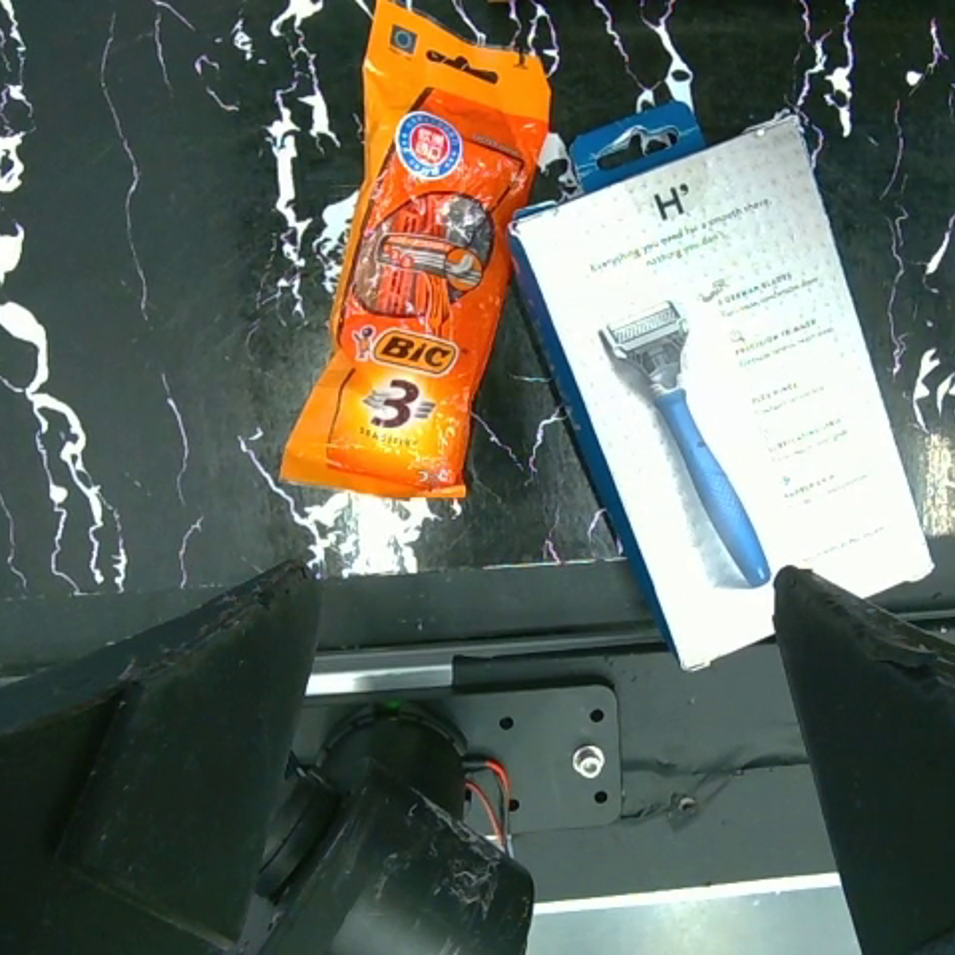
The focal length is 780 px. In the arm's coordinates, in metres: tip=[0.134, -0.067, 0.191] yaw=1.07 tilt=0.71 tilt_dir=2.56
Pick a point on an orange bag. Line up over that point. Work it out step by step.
Orange bag: at (454, 110)
Spot straight below the gripper: (525, 460)
Offset right in the picture ≈ -0.029 m
Offset up in the picture ≈ 0.136 m
Picture right, in the arm's axes = (cos(yaw), sin(yaw)) = (cos(1.07), sin(1.07)) = (0.480, 0.877)
Picture up, in the arm's axes = (-sin(yaw), cos(yaw)) = (-0.877, 0.480)
Move = offset right × picture right + offset up × picture up = -0.029 × (0.480, 0.877) + 0.136 × (-0.877, 0.480) = (-0.133, 0.040) m
Target = tip + move = (0.134, -0.067) + (-0.133, 0.040) = (0.001, -0.027) m
Distance to move = √((-0.133)² + 0.040²) = 0.139 m
Lined up before moving (within 0.02 m)? 0.139 ≥ 0.02, so no
